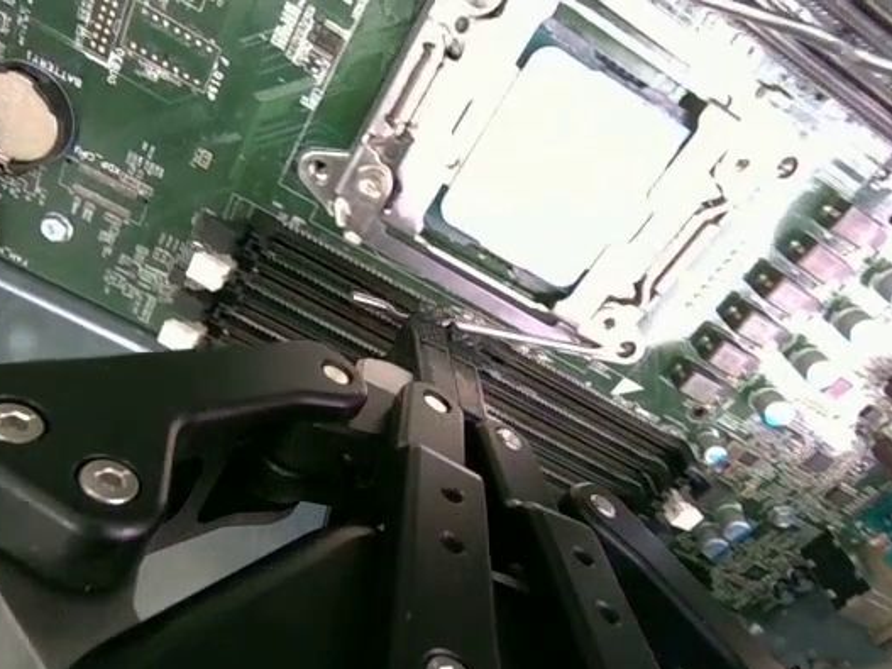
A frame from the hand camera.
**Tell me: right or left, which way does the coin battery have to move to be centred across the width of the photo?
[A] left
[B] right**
B

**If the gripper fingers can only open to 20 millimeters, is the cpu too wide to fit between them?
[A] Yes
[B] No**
A

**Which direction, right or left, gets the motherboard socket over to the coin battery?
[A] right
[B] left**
B

